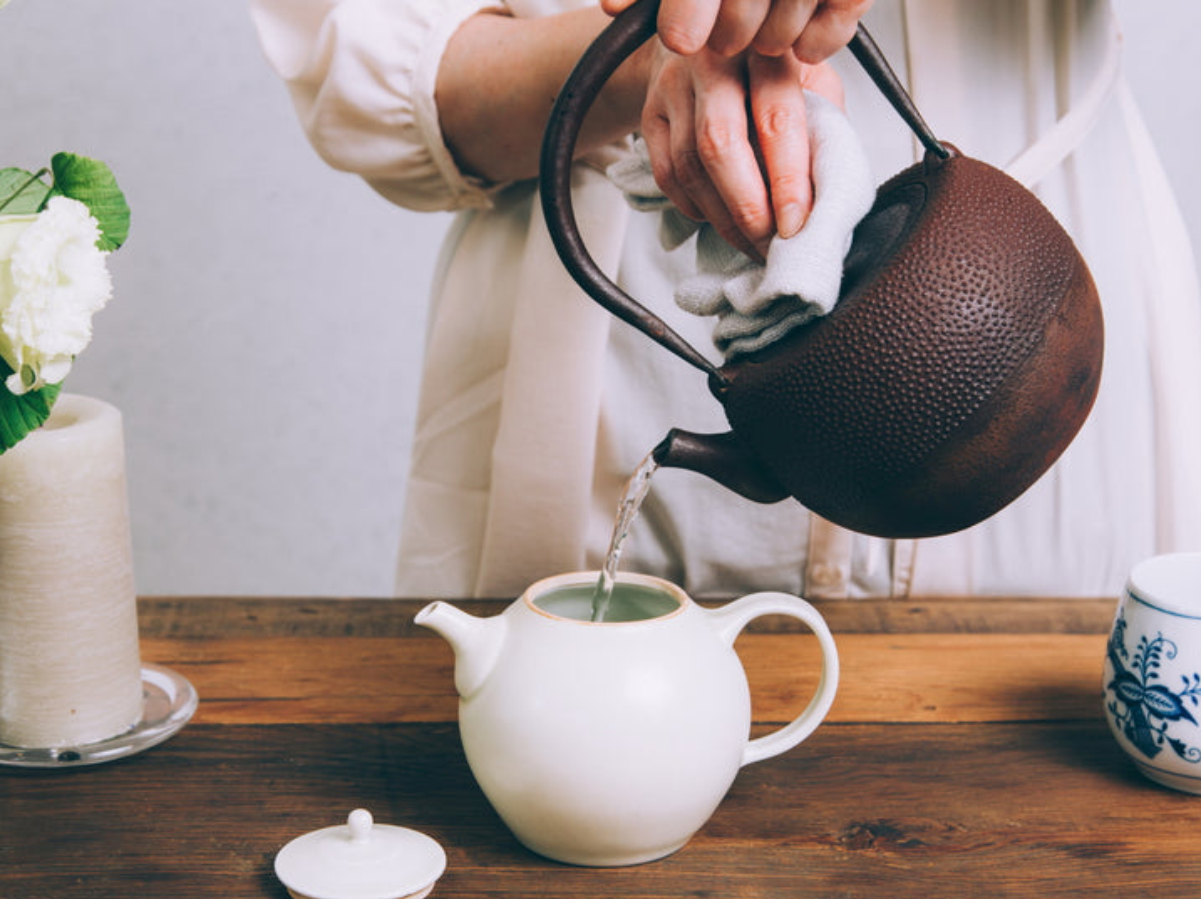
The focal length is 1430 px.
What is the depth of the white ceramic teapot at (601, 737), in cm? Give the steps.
Edges: (414, 623), (825, 623)
True span ≈ 20.4 cm
Span in the image = 825 − 414 = 411 px
Distance = focal length × true span / span in the image = 1430 × 20.4 / 411 = 71.0 cm
